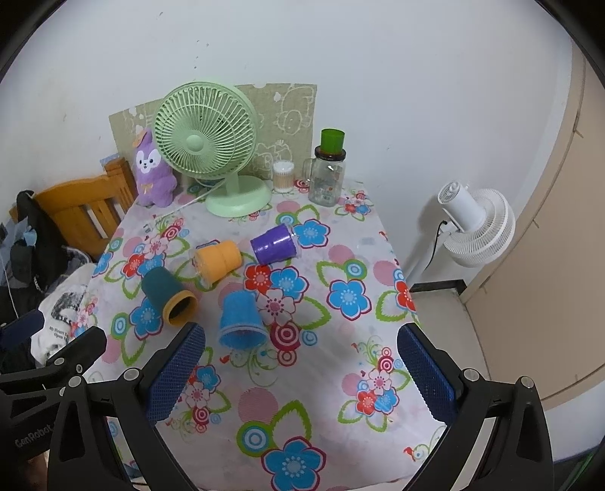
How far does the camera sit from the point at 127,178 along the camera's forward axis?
538mm

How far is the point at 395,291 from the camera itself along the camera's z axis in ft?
1.36

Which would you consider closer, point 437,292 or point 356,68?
point 356,68

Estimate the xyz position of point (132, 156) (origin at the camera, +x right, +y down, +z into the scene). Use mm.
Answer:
(-513, -311, 524)

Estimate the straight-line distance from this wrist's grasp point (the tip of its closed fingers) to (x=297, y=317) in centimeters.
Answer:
25.3

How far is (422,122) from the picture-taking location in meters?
0.53

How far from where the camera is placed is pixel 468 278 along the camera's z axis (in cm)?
120.3

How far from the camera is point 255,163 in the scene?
615mm

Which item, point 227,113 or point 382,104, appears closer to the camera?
point 227,113

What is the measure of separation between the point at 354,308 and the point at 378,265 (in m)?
0.12

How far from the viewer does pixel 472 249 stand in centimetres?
56.3

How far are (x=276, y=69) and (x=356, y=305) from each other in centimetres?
55.7

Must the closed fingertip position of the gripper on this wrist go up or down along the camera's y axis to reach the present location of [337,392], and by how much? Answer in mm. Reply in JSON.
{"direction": "down", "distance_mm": 158}

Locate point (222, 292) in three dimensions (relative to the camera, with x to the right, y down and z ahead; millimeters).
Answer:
(-140, 62, 399)

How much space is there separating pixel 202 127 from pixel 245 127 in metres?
0.08

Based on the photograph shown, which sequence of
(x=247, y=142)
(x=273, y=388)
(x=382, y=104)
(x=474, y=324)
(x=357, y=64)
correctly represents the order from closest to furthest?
(x=273, y=388), (x=247, y=142), (x=357, y=64), (x=382, y=104), (x=474, y=324)

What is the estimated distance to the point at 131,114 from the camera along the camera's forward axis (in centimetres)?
42.4

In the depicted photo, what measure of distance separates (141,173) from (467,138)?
1.00 m

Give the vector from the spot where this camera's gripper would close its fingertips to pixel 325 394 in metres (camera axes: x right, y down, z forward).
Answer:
(0.035, 0.160, 0.163)

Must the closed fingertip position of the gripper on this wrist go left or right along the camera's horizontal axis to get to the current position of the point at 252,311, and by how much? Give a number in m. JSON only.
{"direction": "left", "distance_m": 0.069}

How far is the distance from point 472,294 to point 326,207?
46.54 inches

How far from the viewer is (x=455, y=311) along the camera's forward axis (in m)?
1.20

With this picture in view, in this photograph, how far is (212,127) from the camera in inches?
12.98

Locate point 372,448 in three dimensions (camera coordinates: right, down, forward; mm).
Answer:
(101, 268, 235)

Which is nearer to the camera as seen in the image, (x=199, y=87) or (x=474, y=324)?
(x=199, y=87)

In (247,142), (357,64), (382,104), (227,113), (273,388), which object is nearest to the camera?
(273,388)

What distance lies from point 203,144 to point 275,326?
34.0 cm
